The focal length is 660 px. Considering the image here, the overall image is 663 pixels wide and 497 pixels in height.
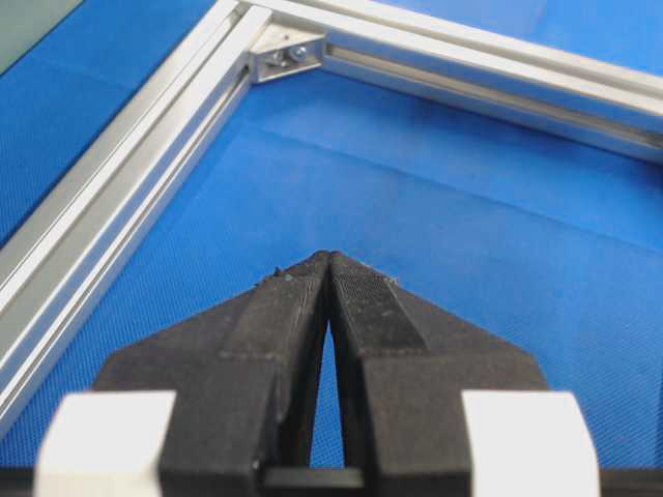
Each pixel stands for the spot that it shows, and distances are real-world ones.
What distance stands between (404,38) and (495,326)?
147 millimetres

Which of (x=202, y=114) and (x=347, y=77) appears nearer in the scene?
(x=202, y=114)

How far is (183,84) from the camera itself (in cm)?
30.8

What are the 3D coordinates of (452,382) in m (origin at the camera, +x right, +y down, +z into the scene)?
(0.014, 0.015, 0.071)

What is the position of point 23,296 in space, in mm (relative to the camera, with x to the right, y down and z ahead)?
(-103, 18, 228)

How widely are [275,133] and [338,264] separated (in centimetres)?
19.2

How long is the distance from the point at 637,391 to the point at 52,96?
11.61 inches

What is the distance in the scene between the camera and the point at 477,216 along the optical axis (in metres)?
0.291

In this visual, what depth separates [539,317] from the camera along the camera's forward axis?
0.851 ft

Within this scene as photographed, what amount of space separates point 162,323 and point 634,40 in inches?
12.35

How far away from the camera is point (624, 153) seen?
12.43 inches

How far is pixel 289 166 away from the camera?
0.305 meters

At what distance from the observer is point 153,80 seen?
308 millimetres

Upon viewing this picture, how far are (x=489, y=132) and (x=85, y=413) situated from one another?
289 mm

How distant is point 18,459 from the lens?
8.53 inches

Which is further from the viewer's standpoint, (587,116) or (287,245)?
(587,116)

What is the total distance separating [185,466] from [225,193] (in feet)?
0.782

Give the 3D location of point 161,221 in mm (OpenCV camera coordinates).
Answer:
(-68, -10, 282)

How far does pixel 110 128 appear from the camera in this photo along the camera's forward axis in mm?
286

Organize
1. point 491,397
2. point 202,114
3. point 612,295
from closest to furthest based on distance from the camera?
1. point 491,397
2. point 612,295
3. point 202,114

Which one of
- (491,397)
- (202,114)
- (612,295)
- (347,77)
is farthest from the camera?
(347,77)

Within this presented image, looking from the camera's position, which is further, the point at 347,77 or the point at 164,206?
the point at 347,77

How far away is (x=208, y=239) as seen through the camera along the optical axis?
27.7cm
